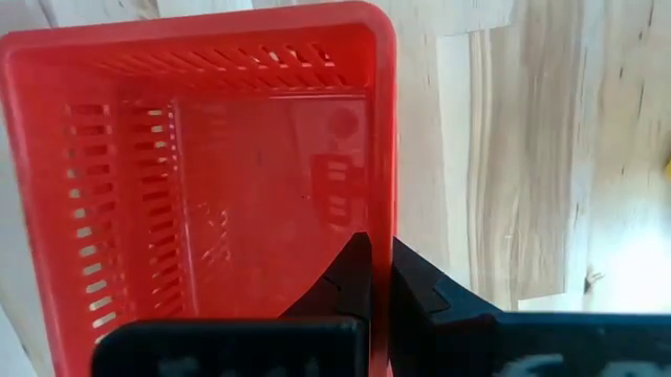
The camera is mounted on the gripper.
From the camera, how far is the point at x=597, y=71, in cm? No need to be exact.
19
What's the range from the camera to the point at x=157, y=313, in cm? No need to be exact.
17
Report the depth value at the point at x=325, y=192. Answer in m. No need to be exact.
0.18
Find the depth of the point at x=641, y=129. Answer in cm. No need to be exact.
20
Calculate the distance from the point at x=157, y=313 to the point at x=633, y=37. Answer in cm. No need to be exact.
29
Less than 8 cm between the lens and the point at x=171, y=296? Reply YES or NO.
NO.
